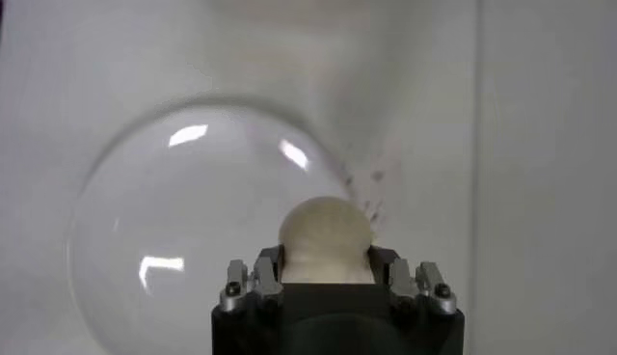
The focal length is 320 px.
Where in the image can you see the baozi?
(325,239)

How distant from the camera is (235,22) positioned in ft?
1.285

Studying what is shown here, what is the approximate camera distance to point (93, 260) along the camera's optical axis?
0.335 meters

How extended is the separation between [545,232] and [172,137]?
1.638 ft

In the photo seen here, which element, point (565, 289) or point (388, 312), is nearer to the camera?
point (388, 312)

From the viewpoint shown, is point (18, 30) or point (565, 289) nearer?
point (18, 30)

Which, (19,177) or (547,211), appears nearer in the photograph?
(19,177)

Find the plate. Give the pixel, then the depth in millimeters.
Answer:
(194, 241), 371 millimeters

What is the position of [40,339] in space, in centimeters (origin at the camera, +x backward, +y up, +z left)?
(-33.7, -17.2, 29.2)

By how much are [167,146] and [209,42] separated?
138 mm

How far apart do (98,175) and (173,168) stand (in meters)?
0.073

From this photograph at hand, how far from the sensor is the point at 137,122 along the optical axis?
365 millimetres

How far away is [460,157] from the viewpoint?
0.455 metres

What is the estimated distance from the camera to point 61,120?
34.8 centimetres

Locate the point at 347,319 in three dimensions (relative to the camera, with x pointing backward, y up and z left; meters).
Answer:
(-0.135, -0.060, -0.015)

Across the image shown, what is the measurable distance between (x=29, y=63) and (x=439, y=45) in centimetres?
51.0

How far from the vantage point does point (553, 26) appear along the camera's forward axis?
43.5cm

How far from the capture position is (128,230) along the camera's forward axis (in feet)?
1.156

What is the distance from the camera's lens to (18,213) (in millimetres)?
337
